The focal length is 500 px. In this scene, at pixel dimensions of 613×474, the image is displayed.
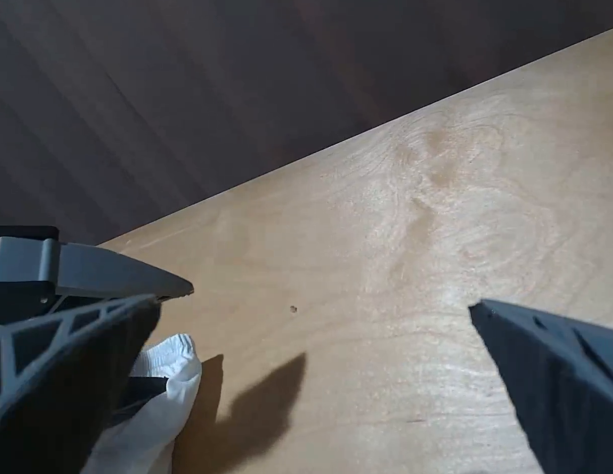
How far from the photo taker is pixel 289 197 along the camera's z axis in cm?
41.6

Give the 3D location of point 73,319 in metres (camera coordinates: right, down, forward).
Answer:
(-0.045, 0.017, 0.095)

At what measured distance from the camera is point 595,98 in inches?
10.91

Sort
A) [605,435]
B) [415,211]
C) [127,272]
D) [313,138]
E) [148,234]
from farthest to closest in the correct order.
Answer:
[313,138]
[148,234]
[415,211]
[127,272]
[605,435]

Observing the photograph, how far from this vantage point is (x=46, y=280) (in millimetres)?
195

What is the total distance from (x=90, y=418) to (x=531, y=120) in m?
0.298

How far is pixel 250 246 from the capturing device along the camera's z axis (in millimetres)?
394

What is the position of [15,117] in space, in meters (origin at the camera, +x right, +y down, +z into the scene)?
(-0.793, -0.308, 1.257)

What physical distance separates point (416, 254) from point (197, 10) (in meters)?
0.860

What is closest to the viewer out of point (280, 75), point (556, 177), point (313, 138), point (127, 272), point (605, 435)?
point (605, 435)

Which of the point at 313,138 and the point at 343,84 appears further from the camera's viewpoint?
the point at 313,138

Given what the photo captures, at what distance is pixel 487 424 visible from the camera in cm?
18.8

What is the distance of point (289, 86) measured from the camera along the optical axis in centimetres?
101.9

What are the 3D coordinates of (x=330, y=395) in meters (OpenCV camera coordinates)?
(0.012, 0.077, 0.243)

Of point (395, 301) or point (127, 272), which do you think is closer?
point (127, 272)

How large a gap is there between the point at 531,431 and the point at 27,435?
8.7cm

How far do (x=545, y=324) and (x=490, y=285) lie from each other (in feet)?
0.461

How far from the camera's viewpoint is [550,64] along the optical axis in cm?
32.8

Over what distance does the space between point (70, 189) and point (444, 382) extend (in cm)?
140.8

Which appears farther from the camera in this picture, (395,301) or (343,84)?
(343,84)

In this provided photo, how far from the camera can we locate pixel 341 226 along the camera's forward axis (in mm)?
340

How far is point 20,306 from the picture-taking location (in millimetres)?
192

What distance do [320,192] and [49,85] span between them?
1.060m
